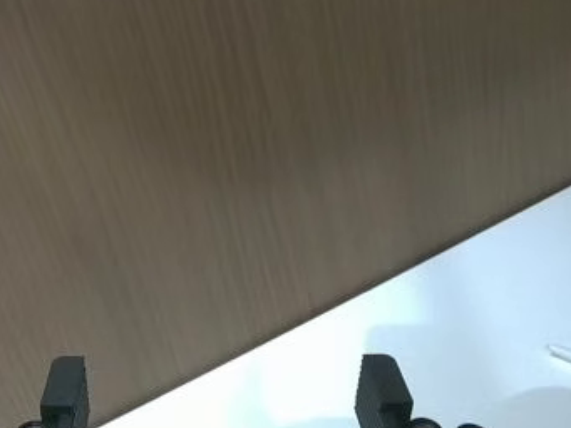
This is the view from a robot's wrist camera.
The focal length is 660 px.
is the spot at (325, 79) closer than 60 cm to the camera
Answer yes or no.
yes
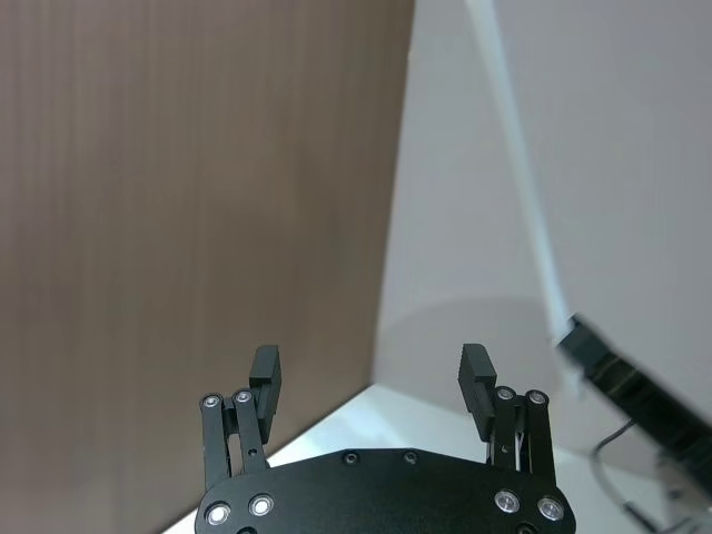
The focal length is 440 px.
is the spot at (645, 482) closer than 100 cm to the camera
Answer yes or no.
yes
